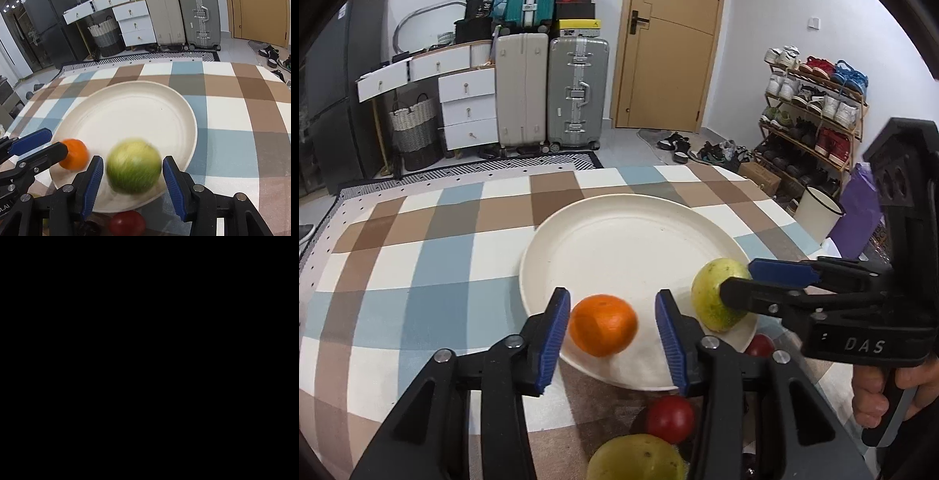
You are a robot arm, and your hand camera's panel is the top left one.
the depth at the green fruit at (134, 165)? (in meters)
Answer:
0.108 meters
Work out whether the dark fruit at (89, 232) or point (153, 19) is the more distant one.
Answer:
point (153, 19)
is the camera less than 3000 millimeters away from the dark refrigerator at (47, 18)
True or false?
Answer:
true
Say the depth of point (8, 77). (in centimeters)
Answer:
231.0 centimeters
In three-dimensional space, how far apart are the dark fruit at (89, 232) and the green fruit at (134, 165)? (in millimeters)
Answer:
92 millimeters
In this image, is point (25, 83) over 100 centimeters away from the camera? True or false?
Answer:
true
